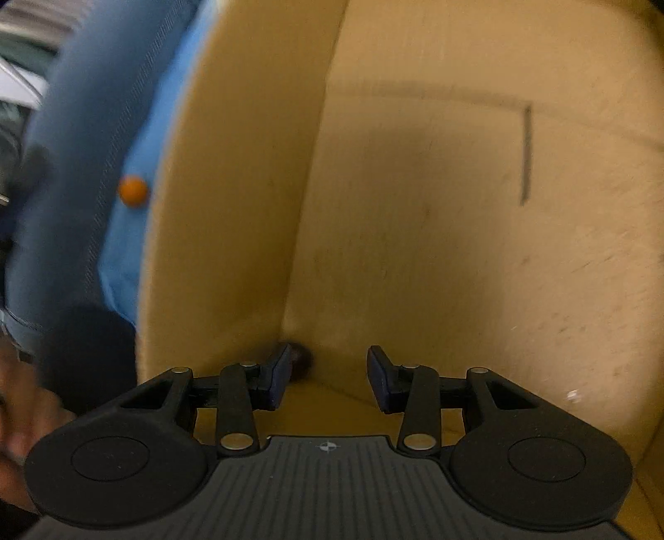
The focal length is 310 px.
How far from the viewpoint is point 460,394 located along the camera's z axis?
87 mm

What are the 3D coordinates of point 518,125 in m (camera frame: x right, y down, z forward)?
(0.111, -0.090, 0.139)

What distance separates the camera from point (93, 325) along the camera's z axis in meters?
0.344

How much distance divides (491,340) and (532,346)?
2.5 cm

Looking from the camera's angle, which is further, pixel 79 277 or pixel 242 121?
pixel 79 277

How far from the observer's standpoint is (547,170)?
13.5cm

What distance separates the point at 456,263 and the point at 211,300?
0.436ft

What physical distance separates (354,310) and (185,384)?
12.5cm

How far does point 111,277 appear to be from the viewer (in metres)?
0.354

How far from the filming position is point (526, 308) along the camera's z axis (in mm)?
143

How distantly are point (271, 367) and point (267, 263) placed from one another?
0.093 metres

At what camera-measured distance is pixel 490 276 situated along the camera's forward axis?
153mm

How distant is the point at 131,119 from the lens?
1.110 feet

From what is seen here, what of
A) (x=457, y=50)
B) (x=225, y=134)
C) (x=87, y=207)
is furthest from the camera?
(x=87, y=207)

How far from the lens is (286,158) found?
6.91 inches

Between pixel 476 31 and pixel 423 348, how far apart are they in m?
0.212

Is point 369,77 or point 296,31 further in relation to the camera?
point 369,77

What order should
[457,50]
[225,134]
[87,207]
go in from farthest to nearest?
[87,207]
[457,50]
[225,134]

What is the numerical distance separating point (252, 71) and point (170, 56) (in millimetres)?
389

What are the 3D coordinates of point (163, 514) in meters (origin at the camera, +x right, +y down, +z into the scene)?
(-0.026, 0.038, 0.034)

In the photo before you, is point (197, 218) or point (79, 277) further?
point (79, 277)

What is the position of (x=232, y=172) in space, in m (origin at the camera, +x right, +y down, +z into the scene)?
(-0.047, -0.053, 0.141)

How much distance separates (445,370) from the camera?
164 mm
